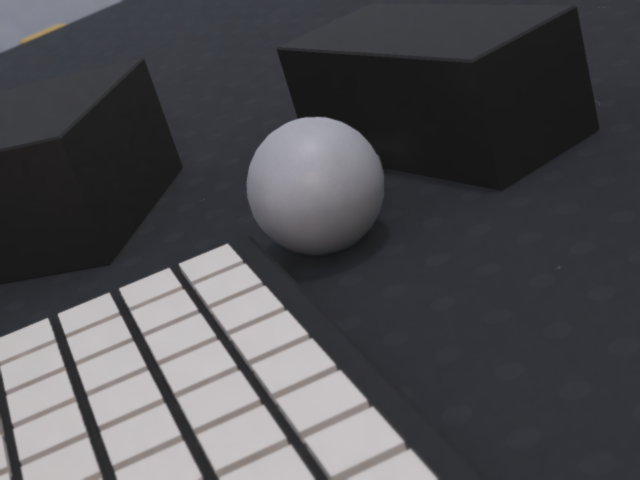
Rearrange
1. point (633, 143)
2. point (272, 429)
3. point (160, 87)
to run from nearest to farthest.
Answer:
point (272, 429) < point (633, 143) < point (160, 87)

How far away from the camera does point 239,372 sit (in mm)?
259

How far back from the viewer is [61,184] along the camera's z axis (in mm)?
377

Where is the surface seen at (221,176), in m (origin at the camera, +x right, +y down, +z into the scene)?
(-0.040, -0.026, 0.442)

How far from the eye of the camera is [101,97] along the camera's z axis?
1.325 feet

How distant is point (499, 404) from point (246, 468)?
6.2 cm

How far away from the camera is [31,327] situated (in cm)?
31.6

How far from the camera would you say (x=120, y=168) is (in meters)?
0.408

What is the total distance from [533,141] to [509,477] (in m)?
0.158

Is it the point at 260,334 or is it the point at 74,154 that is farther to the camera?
the point at 74,154

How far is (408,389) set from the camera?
26.4 cm

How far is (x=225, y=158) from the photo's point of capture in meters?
0.461

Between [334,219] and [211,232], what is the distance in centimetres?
7.9

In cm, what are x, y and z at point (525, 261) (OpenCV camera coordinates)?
(5.7, 0.6, 30.5)

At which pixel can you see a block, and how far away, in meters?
(450, 86), 0.347 meters

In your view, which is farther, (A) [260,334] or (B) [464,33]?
(B) [464,33]

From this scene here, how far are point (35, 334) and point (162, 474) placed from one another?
97 mm

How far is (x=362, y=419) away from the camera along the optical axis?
0.744 feet
